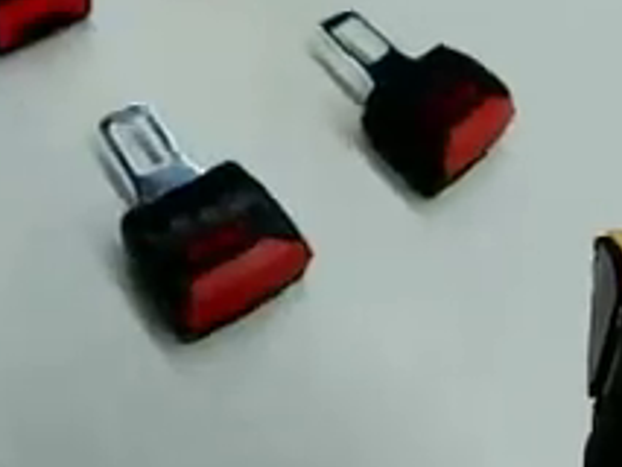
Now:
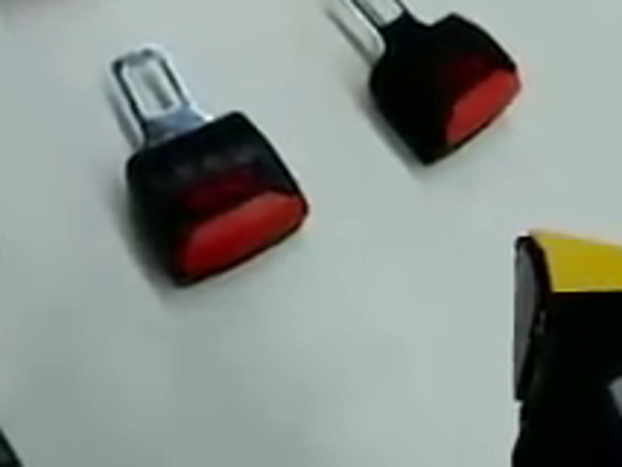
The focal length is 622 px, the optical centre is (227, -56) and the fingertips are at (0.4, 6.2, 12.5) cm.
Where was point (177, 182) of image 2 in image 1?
[174, 237]
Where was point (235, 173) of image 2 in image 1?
[231, 224]
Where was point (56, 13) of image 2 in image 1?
[39, 75]
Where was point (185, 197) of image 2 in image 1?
[183, 250]
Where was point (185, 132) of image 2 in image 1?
[179, 186]
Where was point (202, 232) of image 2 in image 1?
[204, 284]
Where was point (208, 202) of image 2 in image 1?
[207, 255]
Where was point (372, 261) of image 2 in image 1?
[381, 299]
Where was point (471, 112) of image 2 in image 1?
[468, 141]
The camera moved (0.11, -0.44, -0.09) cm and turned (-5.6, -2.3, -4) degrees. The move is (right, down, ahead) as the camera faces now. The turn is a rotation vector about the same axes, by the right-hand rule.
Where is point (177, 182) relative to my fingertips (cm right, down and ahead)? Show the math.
Same point in image 1: (174, 237)
Lens distortion: too large to triangulate
Estimated depth ≈ 19.3 cm
Right of the camera ≈ -1.7 cm
Down from the camera ≈ 7.8 cm
From the fingertips = (right, down, depth) - fingertips = (-1.7, 7.8, 19.3) - (0.4, 6.2, 12.5) = (-2.1, 1.6, 6.8) cm
Would the fingertips close on that exact spot? no
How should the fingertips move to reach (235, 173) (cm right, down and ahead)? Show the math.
Same point in image 1: (231, 224)
Lens distortion: too large to triangulate
Estimated depth ≈ 19.8 cm
Right of the camera ≈ 0.2 cm
Down from the camera ≈ 7.7 cm
From the fingertips = (right, down, depth) - fingertips = (0.2, 7.7, 19.8) - (0.4, 6.2, 12.5) = (-0.2, 1.5, 7.3) cm
Would the fingertips close on that exact spot? no
